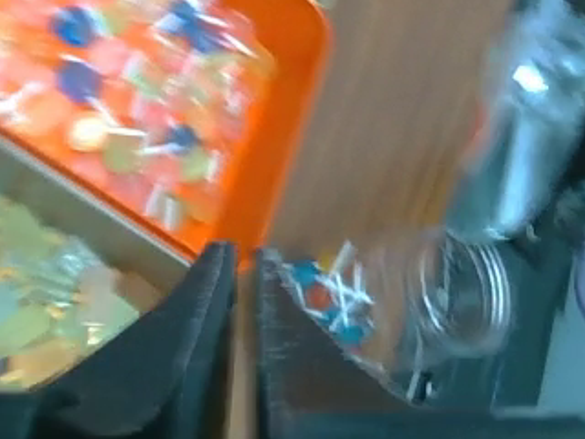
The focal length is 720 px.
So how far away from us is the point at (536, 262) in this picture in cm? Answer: 62.1
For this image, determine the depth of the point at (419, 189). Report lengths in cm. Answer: 54.9
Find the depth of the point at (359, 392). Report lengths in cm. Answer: 7.6
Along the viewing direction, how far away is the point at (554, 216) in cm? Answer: 65.7
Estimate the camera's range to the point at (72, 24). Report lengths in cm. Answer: 36.8
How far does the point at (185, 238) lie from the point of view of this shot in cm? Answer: 38.9
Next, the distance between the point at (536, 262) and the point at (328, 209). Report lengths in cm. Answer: 23.8
